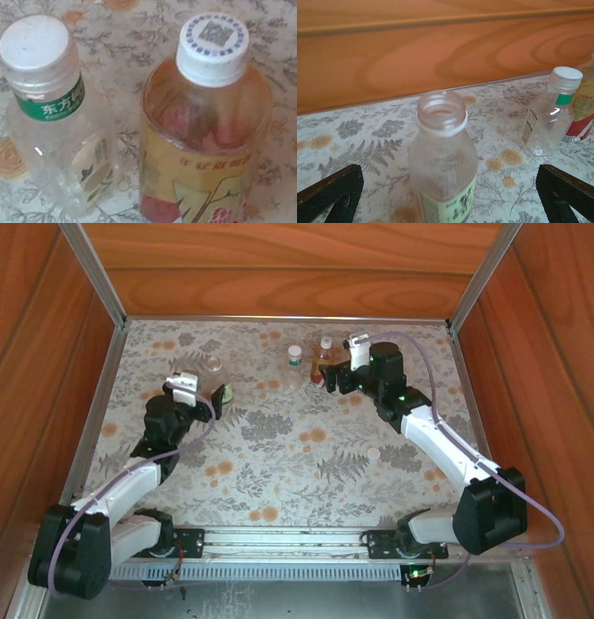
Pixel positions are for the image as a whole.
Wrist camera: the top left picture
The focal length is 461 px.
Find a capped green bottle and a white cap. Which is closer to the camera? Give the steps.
Capped green bottle: pixel (61, 129), depth ≈ 26.2 cm
White cap: pixel (34, 47), depth ≈ 22.9 cm
Depths: 22.9 < 26.2
Answer: white cap
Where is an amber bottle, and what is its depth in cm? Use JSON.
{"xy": [204, 139], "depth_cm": 21.0}
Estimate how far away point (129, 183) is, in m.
0.354
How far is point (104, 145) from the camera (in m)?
0.290
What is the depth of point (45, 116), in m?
0.253
